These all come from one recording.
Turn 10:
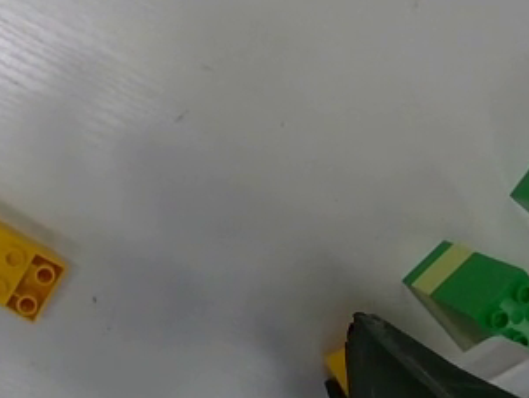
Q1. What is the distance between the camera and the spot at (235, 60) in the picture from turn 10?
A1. 0.335 m.

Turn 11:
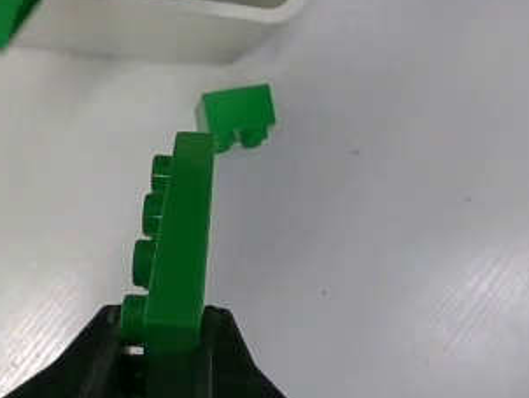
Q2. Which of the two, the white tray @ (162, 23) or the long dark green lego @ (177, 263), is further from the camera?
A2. It's the white tray.

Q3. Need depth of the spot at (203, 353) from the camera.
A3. Roughly 0.113 m from the viewpoint.

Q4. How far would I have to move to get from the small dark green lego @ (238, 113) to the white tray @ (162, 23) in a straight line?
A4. Best guess: 0.060 m.

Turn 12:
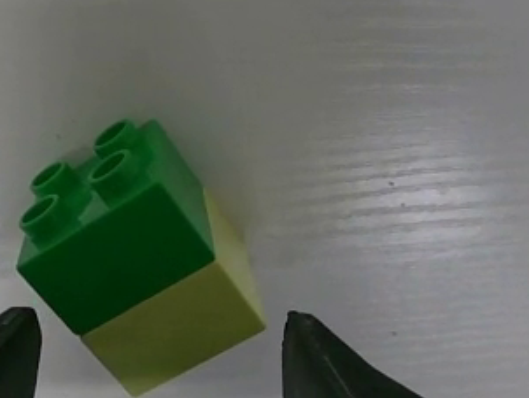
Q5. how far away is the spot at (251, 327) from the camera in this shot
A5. Approximately 0.132 m.

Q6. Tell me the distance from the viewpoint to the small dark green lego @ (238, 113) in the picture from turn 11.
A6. About 0.315 m from the camera.

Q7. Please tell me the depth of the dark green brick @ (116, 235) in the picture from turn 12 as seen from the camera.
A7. The depth is 0.118 m.

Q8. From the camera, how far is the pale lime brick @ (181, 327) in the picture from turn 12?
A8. Around 0.129 m.

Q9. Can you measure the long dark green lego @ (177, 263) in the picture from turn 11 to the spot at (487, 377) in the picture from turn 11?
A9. Approximately 0.269 m.

